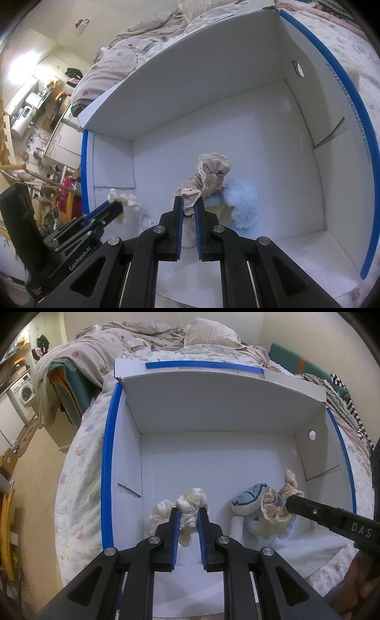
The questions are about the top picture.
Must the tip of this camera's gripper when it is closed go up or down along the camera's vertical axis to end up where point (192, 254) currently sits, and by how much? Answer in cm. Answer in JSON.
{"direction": "down", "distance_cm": 10.1}

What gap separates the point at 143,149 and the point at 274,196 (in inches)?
10.03

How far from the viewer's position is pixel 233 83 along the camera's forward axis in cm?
17.1

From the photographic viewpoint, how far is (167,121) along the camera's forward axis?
0.258 metres

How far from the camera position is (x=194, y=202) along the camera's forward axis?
118mm

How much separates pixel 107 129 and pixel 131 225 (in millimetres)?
194

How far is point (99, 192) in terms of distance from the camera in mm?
221

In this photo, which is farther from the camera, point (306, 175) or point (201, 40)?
point (306, 175)

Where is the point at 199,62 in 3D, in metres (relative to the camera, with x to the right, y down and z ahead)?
(0.012, -0.114, 0.134)

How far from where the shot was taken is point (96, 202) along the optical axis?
0.211m

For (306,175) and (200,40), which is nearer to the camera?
(200,40)

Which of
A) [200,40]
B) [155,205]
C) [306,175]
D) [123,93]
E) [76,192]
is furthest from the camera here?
[76,192]

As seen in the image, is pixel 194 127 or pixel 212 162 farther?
pixel 194 127

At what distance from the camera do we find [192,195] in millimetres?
122

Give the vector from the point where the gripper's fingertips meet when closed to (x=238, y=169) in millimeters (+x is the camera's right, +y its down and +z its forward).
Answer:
(64, -29, 57)

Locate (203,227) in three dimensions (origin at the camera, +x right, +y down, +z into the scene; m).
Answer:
(0.009, 0.039, 0.085)

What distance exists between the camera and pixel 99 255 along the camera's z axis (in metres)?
0.052

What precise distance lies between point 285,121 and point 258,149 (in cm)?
5.3

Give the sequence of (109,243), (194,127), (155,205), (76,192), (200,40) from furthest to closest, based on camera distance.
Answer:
(76,192)
(155,205)
(194,127)
(200,40)
(109,243)

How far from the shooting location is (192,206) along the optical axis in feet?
0.389

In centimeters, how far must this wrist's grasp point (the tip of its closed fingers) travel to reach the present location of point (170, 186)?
11.9

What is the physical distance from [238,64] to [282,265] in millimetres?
191

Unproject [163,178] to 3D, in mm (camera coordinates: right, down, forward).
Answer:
(-46, 24, 255)

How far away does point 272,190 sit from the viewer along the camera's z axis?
159 millimetres

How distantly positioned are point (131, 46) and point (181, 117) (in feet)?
3.208

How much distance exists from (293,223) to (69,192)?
191.4 centimetres

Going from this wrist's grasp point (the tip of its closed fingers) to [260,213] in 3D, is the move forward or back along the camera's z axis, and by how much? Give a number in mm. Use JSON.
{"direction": "forward", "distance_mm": 33}
